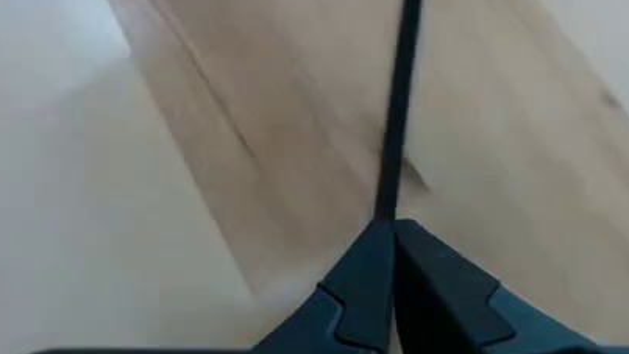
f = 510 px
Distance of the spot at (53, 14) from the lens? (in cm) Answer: approx. 14.8 centimetres
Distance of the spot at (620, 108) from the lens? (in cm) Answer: approx. 11.3 centimetres
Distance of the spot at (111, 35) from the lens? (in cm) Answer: approx. 14.3 centimetres
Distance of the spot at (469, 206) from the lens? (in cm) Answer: approx. 11.7 centimetres
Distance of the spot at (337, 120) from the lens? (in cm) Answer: approx. 12.6 centimetres
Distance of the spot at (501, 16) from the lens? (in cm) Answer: approx. 12.2 centimetres
